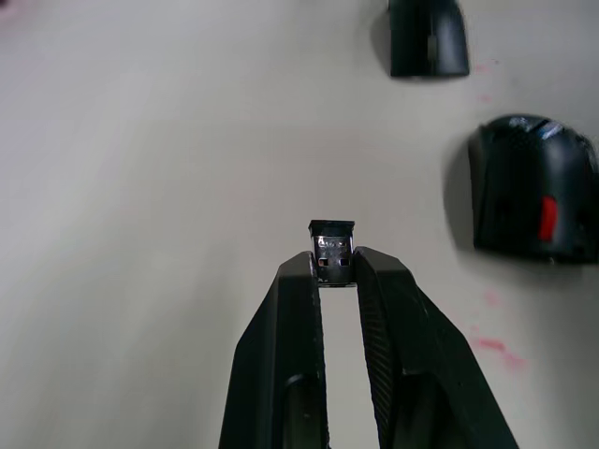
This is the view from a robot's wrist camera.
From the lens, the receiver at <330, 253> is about 101 mm away.
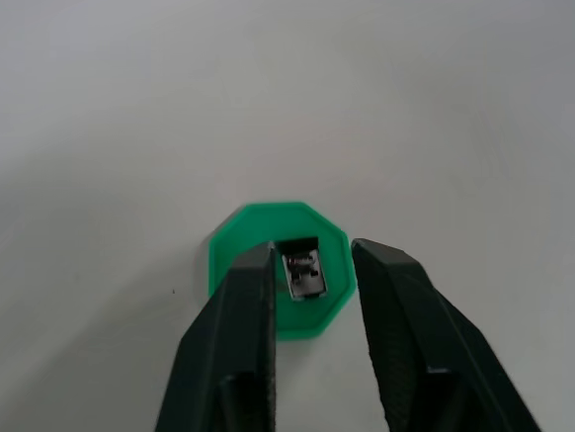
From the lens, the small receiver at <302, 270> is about 119 mm away.
